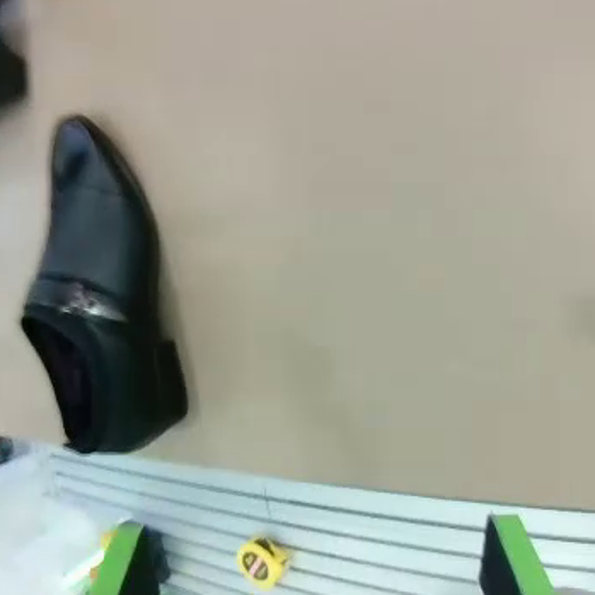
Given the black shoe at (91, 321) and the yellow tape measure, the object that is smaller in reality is the yellow tape measure.
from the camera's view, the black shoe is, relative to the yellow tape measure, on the left.
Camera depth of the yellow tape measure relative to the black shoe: farther.
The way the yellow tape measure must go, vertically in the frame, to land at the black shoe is up.
